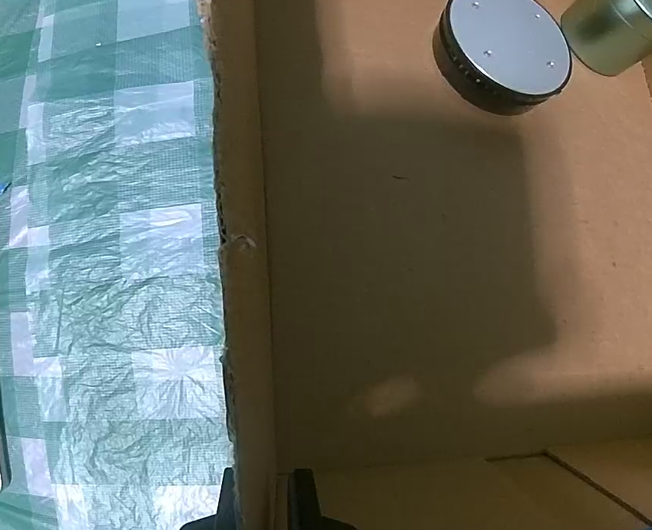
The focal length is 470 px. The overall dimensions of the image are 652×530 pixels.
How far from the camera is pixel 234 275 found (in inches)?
3.22

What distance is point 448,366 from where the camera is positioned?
189 mm

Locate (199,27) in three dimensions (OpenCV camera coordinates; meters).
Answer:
(-0.053, -0.113, 0.194)

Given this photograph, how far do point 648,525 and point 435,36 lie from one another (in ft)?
0.68

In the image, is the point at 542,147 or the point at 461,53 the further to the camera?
the point at 542,147

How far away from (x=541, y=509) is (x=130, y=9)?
0.888 ft

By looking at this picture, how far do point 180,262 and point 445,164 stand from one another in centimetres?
11.8

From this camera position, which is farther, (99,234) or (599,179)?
(599,179)

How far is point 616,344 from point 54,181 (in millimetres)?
272

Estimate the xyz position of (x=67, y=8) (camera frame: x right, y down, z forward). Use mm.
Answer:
(-122, -139, 189)

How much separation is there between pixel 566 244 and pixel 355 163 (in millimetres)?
103

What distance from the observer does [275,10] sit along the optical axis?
0.636 ft

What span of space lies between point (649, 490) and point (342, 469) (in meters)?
0.13

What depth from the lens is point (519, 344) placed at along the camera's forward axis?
19.3cm

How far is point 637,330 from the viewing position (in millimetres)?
200

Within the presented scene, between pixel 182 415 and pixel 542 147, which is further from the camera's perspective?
pixel 542 147

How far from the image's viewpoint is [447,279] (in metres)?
0.19

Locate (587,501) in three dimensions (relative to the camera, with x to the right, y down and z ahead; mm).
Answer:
(98, 78, 135)

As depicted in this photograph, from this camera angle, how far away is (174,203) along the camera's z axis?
0.614 ft

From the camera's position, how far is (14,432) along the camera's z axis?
0.17m

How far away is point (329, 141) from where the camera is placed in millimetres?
191
